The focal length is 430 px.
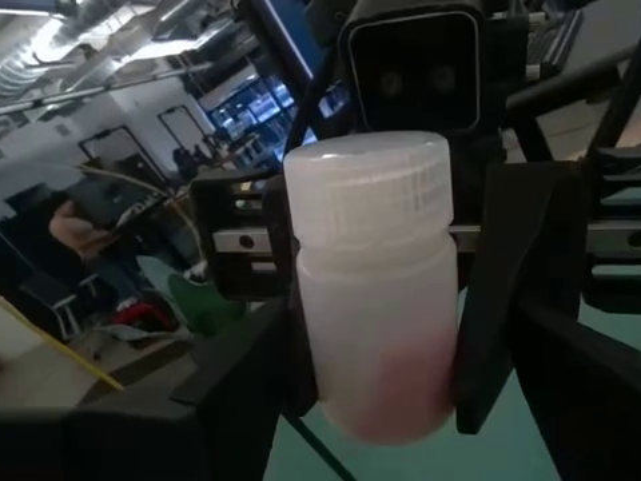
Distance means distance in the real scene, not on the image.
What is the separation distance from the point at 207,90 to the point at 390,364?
5680 mm

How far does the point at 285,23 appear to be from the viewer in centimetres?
99.1

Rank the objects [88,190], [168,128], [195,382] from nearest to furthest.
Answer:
[195,382] → [88,190] → [168,128]

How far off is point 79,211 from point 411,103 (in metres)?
4.622

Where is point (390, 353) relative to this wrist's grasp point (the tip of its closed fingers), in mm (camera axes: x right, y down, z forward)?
(-7, 2, -23)

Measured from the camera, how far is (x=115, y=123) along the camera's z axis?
514.7cm

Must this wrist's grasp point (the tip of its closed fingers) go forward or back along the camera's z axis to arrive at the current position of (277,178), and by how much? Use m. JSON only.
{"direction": "forward", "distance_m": 0.052}

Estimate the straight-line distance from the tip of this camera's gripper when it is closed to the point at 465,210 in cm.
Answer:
6.3

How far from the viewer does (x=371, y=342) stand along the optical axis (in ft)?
0.277

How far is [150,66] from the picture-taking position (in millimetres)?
5243

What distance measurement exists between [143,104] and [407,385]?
5.723 meters

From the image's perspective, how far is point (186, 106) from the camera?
5.293m

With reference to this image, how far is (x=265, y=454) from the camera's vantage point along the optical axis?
3.45 inches

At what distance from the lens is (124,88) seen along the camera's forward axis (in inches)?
201.85

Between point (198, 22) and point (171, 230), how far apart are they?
8.469ft

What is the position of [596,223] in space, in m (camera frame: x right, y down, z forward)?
(0.094, -0.006, 0.138)

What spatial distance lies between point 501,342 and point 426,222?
0.038m

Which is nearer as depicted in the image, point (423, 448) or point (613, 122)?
point (423, 448)

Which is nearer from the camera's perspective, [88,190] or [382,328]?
[382,328]

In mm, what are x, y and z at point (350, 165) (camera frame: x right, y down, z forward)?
(6, -13, 77)

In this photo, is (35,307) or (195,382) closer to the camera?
(195,382)

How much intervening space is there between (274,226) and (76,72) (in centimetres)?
564.7

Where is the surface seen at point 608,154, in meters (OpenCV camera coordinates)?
(0.090, -0.027, 0.127)

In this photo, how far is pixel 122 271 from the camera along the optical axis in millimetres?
4203

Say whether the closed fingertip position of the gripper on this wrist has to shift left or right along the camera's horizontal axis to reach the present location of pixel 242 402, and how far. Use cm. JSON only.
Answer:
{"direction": "left", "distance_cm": 3.4}

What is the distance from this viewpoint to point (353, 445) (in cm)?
40.9

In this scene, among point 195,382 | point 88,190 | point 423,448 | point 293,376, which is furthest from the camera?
point 88,190
